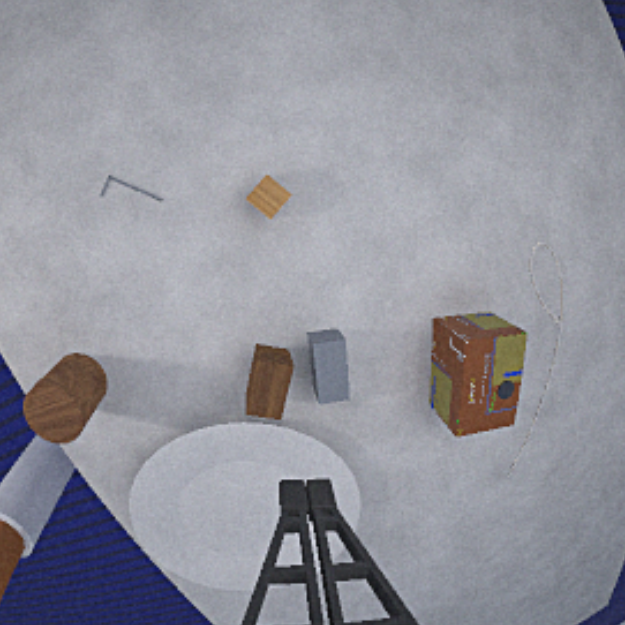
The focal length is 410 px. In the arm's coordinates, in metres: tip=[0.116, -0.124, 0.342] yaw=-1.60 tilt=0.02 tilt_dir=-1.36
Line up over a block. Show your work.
Block: at (268, 381)
Spot straight below the gripper: (267, 311)
Error right in the image ≈ -0.001 m
Error up in the image ≈ -0.051 m
Image right, in the arm's axes = (cos(yaw), sin(yaw)) = (cos(-1.60), sin(-1.60)) = (-0.029, -1.000)
Image up, in the arm's axes = (-sin(yaw), cos(yaw)) = (1.000, -0.029)
Move = error right × image right + error up × image up = -0.001 × (-0.029, -1.000) + (-0.051) × (1.000, -0.029) = (-0.051, 0.002) m
Goal = tip + move = (0.116, -0.124) + (-0.051, 0.002) = (0.065, -0.122) m
Length of the move = √((-0.051)² + 0.002²) = 0.051 m
Lined up before the move (within 0.02 m)? 0.051 ≥ 0.02, so no
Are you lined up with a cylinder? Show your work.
Cylinder: at (65, 397)
Spot straight below the gripper: (267, 311)
Error right in the image ≈ -0.172 m
Error up in the image ≈ -0.050 m
Image right, in the arm's axes = (cos(yaw), sin(yaw)) = (cos(-1.60), sin(-1.60)) = (-0.029, -1.000)
Image up, in the arm's axes = (-sin(yaw), cos(yaw)) = (1.000, -0.029)
Move = error right × image right + error up × image up = -0.172 × (-0.029, -1.000) + (-0.050) × (1.000, -0.029) = (-0.045, 0.173) m
Goal = tip + move = (0.116, -0.124) + (-0.045, 0.173) = (0.071, 0.049) m
Length of the move = √((-0.045)² + 0.173²) = 0.179 m
Lined up (within 0.02 m)? 0.179 ≥ 0.02, so no
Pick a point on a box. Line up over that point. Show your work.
Box: at (476, 372)
Spot straight below the gripper: (267, 311)
Error right in the image ≈ 0.181 m
Error up in the image ≈ -0.033 m
Image right, in the arm's axes = (cos(yaw), sin(yaw)) = (cos(-1.60), sin(-1.60)) = (-0.029, -1.000)
Image up, in the arm's axes = (-sin(yaw), cos(yaw)) = (1.000, -0.029)
Move = error right × image right + error up × image up = 0.181 × (-0.029, -1.000) + (-0.033) × (1.000, -0.029) = (-0.038, -0.180) m
Goal = tip + move = (0.116, -0.124) + (-0.038, -0.180) = (0.078, -0.304) m
Length of the move = √((-0.038)² + (-0.180)²) = 0.184 m
Lined up before the move (within 0.02 m)? 0.184 ≥ 0.02, so no
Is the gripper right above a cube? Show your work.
Cube: at (268, 197)
Spot straight below the gripper: (267, 311)
Error right in the image ≈ -0.001 m
Error up in the image ≈ 0.103 m
Image right, in the arm's axes = (cos(yaw), sin(yaw)) = (cos(-1.60), sin(-1.60)) = (-0.029, -1.000)
Image up, in the arm's axes = (-sin(yaw), cos(yaw)) = (1.000, -0.029)
Move = error right × image right + error up × image up = -0.001 × (-0.029, -1.000) + 0.103 × (1.000, -0.029) = (0.103, -0.002) m
Goal = tip + move = (0.116, -0.124) + (0.103, -0.002) = (0.219, -0.126) m
Length of the move = √(0.103² + (-0.002)²) = 0.103 m
Lined up (within 0.02 m)? 0.103 ≥ 0.02, so no
